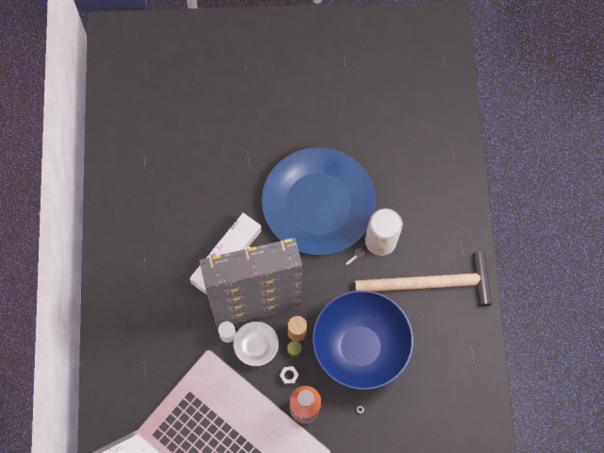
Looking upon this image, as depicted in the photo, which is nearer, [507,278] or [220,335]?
[220,335]

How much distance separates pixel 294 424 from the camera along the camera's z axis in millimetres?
2033

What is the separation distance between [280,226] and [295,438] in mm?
437

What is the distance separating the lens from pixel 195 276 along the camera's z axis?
6.873 feet

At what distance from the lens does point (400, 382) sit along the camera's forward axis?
207.3 cm

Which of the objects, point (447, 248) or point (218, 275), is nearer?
point (218, 275)

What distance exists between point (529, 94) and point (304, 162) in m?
1.145

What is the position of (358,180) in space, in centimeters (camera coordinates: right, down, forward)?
(11.9, -9.7, 219.1)

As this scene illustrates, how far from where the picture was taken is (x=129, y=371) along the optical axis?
2073 mm

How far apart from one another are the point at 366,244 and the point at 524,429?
936mm

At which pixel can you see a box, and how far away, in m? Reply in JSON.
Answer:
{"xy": [253, 281], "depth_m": 1.844}

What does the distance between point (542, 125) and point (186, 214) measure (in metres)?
1.329

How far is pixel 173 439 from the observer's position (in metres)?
2.021

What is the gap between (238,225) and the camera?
6.988ft

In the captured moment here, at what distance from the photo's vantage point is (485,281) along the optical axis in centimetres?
211.4

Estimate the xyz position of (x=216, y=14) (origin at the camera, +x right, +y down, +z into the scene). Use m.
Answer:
(-0.192, -0.476, 2.326)

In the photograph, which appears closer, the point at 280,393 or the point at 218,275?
the point at 218,275

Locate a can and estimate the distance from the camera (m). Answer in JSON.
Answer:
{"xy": [383, 231], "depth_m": 2.043}

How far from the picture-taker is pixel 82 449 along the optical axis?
2024 mm
